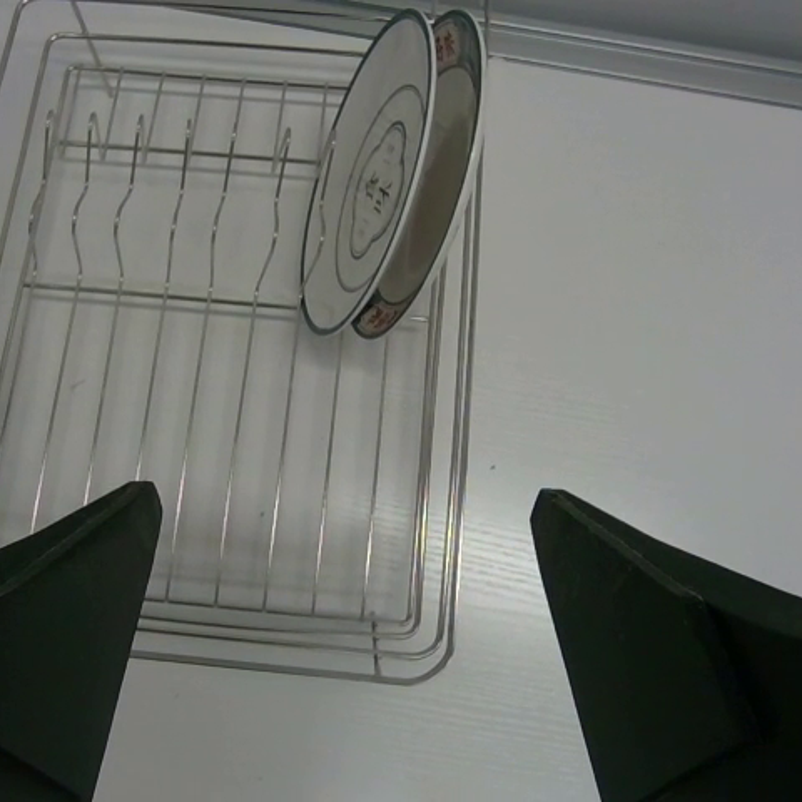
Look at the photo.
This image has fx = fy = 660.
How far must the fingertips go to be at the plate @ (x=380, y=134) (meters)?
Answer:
0.294 m
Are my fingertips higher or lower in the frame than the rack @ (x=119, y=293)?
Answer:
lower
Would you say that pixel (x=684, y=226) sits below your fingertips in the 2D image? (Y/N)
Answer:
N
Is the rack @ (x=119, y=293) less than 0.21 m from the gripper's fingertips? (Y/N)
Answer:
N
